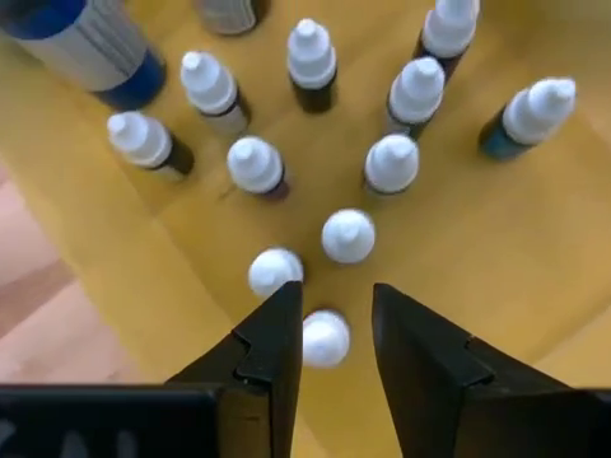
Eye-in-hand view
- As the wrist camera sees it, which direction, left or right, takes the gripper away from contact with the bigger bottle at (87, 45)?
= right
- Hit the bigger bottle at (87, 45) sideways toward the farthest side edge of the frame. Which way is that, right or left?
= right
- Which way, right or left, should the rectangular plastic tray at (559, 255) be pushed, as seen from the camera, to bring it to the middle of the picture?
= left
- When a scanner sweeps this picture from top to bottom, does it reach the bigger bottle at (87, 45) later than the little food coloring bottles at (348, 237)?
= no
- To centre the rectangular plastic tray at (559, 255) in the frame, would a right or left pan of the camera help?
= right
